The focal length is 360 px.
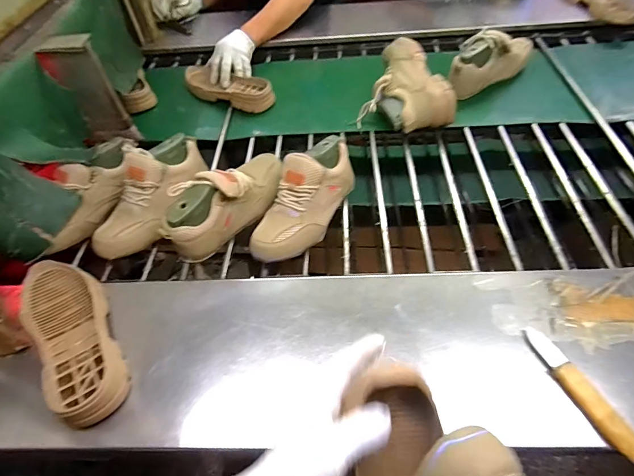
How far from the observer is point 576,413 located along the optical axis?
427mm

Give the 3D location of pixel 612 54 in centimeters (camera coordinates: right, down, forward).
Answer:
(76.6, -47.5, 97.2)

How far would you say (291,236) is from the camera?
22.93 inches

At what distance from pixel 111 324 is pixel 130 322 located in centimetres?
2.8

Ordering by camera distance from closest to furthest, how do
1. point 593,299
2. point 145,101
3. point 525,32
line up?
point 593,299, point 145,101, point 525,32

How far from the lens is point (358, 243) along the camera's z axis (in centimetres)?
102.2

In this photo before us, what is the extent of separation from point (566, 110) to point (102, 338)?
1009mm

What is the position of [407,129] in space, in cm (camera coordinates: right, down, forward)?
(19.1, -22.8, 77.7)

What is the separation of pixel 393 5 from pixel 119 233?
1.222 m

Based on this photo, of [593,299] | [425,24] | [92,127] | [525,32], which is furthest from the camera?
[425,24]

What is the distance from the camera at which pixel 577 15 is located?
105.8 cm

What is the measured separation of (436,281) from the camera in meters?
0.538

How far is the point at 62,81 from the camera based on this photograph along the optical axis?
68.0cm

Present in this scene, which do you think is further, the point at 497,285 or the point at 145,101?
the point at 145,101

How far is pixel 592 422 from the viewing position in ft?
1.364

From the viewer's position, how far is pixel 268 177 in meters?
0.674

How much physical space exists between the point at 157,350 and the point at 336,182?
15.41 inches

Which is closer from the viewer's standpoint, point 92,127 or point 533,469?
point 92,127

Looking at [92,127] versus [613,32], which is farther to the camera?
[613,32]

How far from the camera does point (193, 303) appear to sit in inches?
20.77

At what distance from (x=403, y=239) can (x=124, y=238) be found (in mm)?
734

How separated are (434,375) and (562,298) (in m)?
0.221

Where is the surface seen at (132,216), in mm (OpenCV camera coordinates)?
(-320, -37, 615)
